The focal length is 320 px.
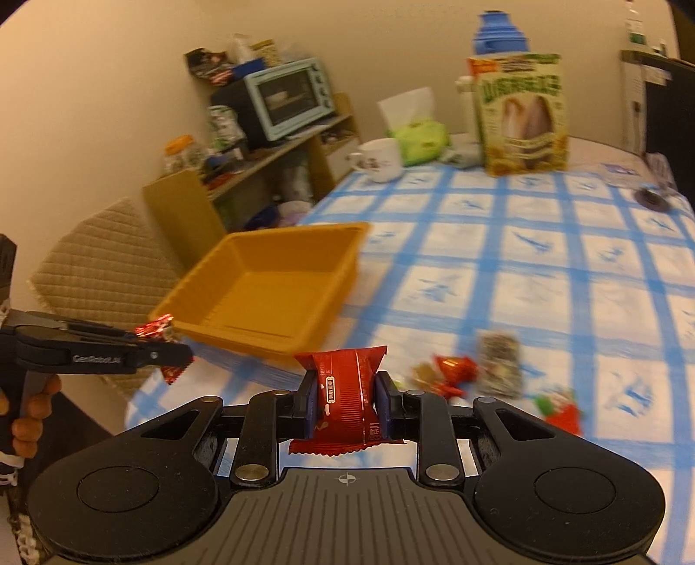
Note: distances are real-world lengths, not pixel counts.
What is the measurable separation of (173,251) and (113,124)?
1.937ft

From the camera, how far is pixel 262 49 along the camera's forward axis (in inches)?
40.39

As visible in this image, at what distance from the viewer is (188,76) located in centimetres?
102.6

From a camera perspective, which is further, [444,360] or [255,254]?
[255,254]

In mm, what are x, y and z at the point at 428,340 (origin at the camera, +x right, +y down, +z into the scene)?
(84, 42, 329)

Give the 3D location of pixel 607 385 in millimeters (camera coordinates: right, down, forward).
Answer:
(240, 78, 220)

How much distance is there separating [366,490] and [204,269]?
494 millimetres

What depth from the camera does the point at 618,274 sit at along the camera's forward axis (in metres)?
0.303

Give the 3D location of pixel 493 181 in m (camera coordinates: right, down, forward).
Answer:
(0.286, -0.231, 0.558)

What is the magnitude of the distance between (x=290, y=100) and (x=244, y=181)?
44.2cm

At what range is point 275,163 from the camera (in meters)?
1.391

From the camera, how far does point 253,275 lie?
0.530 m

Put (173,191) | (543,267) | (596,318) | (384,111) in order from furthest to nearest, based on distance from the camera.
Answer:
(173,191) > (384,111) > (543,267) > (596,318)

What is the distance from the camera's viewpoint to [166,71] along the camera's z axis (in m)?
0.936

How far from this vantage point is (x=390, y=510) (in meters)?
0.047

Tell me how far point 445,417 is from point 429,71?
1.409m

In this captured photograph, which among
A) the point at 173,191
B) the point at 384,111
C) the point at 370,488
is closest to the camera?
the point at 370,488

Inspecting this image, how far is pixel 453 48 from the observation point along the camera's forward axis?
929mm

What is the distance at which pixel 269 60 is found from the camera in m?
1.035

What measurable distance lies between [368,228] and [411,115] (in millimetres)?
473

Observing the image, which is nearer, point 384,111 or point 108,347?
point 108,347

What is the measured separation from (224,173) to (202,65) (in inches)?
24.43
